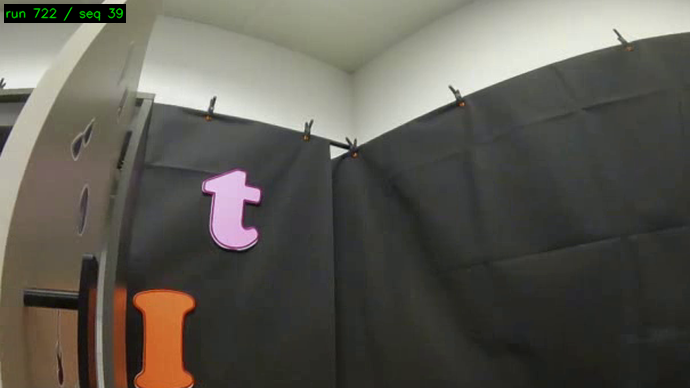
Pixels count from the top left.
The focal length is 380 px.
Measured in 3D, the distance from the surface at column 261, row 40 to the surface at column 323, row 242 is 1.9 meters.
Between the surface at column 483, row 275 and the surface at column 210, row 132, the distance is 1.0 meters.
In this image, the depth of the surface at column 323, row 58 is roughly 2.6 meters.
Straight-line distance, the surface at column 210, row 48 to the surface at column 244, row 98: 0.5 meters.
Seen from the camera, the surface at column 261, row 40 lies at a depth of 2.4 meters.
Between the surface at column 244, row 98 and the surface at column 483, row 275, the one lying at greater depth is the surface at column 244, row 98.
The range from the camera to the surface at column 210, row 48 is 2.1 meters.
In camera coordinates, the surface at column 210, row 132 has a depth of 1.2 meters.
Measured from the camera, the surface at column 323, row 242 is 1.2 meters away.
